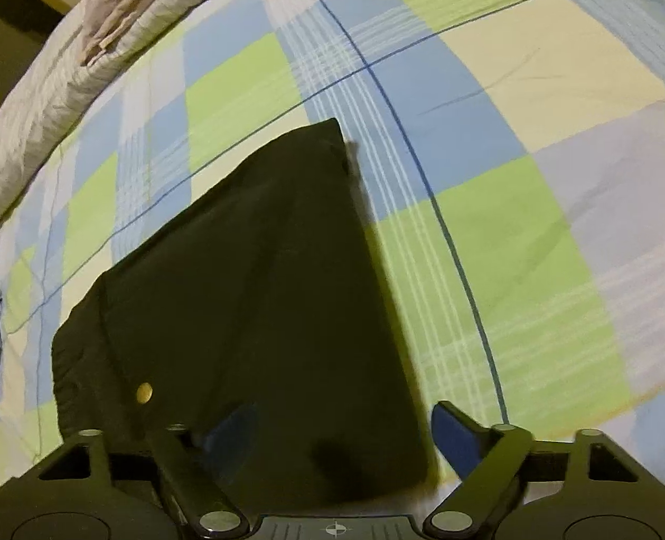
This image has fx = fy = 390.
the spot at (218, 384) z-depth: 9.1 in
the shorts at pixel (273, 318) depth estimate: 9.2 in
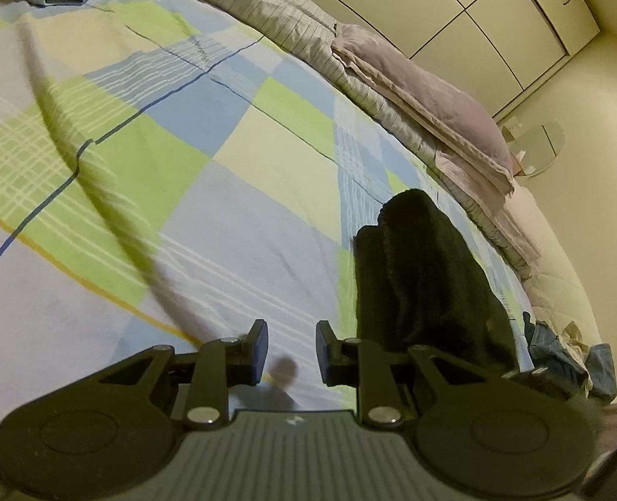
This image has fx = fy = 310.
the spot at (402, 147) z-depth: 32.0 in
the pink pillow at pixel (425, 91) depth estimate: 30.6 in
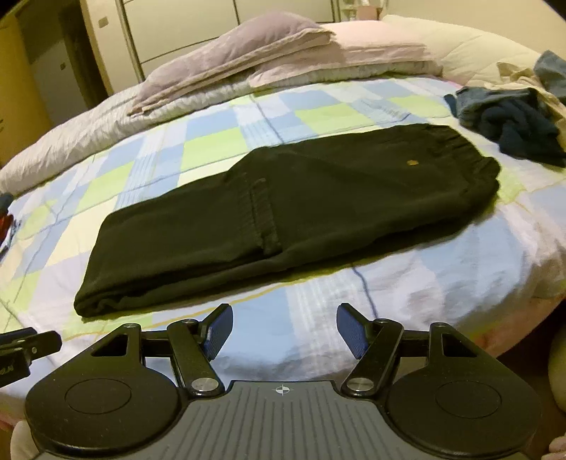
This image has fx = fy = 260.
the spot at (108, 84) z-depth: 57.8 in
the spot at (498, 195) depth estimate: 11.6 in
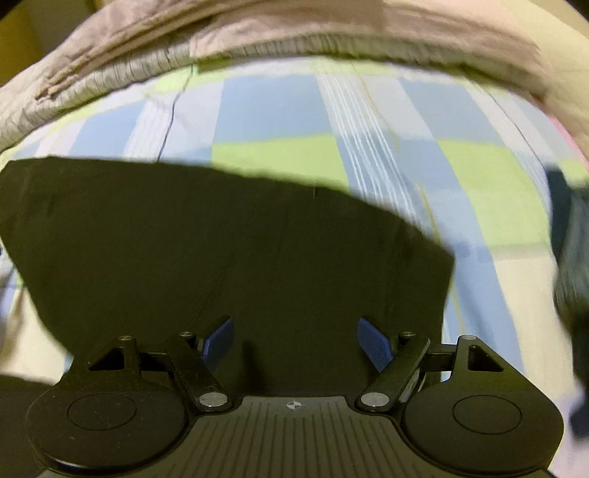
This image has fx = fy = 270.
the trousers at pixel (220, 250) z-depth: 9.3 in
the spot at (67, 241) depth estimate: 9.6 in
